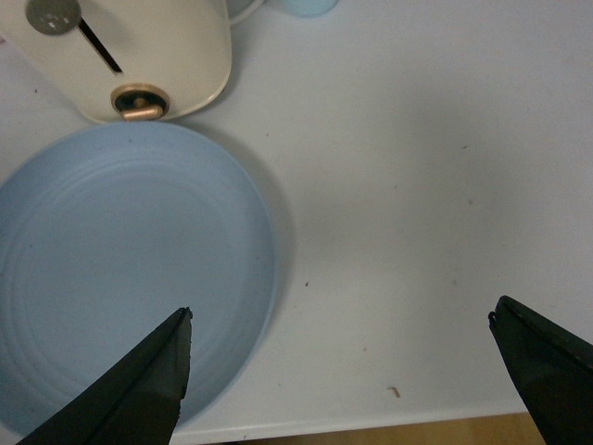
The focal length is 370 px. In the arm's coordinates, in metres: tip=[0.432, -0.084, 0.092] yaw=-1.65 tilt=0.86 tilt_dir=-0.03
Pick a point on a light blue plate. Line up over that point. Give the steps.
Light blue plate: at (132, 222)
Going straight down, the gripper lands at: (318, 338)
Gap right in the image ≈ -0.143 m
Gap up in the image ≈ 0.083 m
Image right, in the arm's axes = (cos(yaw), sin(yaw)) = (cos(-1.65), sin(-1.65)) = (-0.079, -0.997)
Image up, in the arm's axes = (-sin(yaw), cos(yaw)) = (0.997, -0.079)
Move = gap right × image right + gap up × image up = -0.143 × (-0.079, -0.997) + 0.083 × (0.997, -0.079) = (0.094, 0.136) m
Goal = tip + move = (0.432, -0.084) + (0.094, 0.136) = (0.526, 0.052) m
Length of the move = √(0.094² + 0.136²) = 0.165 m
Lined up to begin with (within 0.02 m)? 0.165 ≥ 0.02, so no
